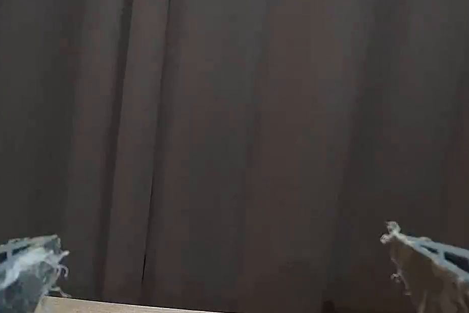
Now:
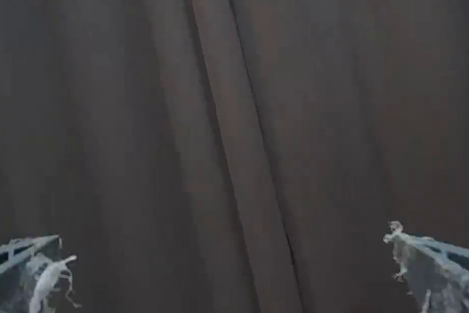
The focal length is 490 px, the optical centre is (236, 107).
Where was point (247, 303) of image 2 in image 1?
[99, 236]
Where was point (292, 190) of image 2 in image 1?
[174, 148]
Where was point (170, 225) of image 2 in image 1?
[47, 145]
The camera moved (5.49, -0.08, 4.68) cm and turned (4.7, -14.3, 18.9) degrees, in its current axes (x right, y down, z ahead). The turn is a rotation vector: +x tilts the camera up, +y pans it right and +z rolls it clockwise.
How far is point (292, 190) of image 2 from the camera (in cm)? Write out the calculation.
Same point in image 1: (174, 148)
Lens distortion: small
Corrected for the turn = (174, 148) rotated by (-4.7, 14.3, -18.9) degrees = (318, 186)
Disparity in x = 318 − 292 = 26 px
Pixels from centre = 318 − 236 = 82 px
Depth = (focal length × move right − pixels from centre × move ahead) / disparity = (490 × 5.49 − 82 × 4.68) / 26 = (2690.1 − 383.76) / 26 = 2306.34 / 26 = 88.7 cm
